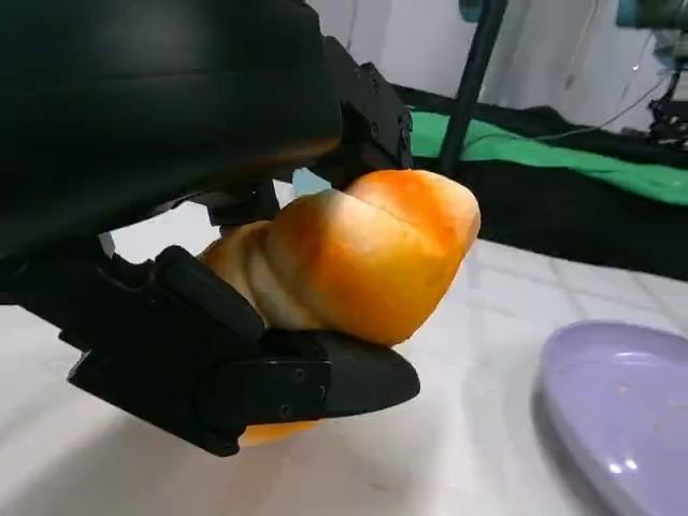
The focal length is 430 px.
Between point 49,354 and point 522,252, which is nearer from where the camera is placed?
point 49,354

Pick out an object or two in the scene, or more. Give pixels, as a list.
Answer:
- roll [355, 259]

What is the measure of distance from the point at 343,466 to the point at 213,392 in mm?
105

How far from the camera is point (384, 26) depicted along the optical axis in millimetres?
1316

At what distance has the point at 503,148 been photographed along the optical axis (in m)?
0.475

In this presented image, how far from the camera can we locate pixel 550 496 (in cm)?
17.0

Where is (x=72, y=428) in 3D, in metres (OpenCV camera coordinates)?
(-0.106, 0.065, 0.160)

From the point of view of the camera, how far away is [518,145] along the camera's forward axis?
488 millimetres

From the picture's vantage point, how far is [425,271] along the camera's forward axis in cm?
10.6

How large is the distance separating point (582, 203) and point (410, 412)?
1.185ft

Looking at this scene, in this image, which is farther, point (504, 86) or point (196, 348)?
point (504, 86)

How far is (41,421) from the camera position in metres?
0.160

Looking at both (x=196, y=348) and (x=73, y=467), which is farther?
(x=73, y=467)

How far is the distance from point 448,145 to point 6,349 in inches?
16.52

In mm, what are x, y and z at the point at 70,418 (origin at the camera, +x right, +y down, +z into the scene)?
(-109, 62, 163)

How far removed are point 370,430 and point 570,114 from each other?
157.2 cm

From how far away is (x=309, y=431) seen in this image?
0.180 meters

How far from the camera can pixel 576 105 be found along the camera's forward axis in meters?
1.432
